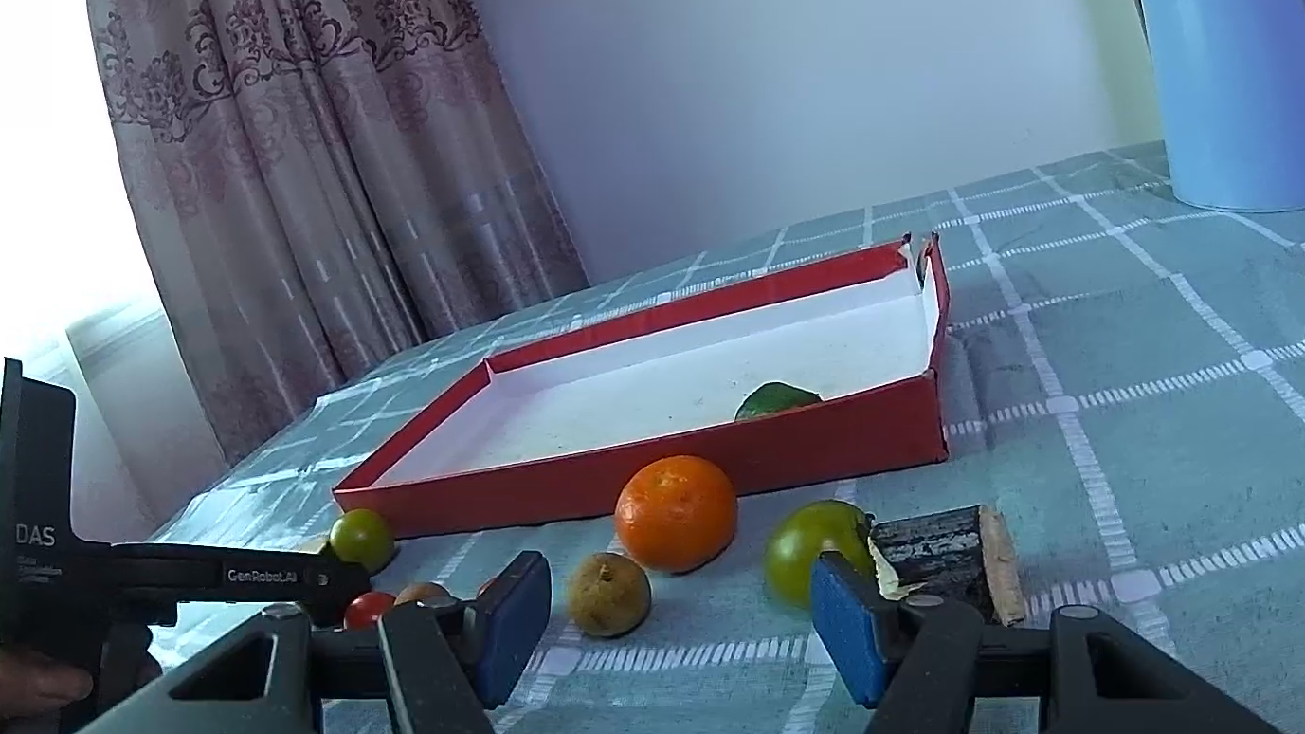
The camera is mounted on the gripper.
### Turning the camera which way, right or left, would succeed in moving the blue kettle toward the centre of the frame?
Right.

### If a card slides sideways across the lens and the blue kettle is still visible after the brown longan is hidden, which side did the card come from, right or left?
Left.

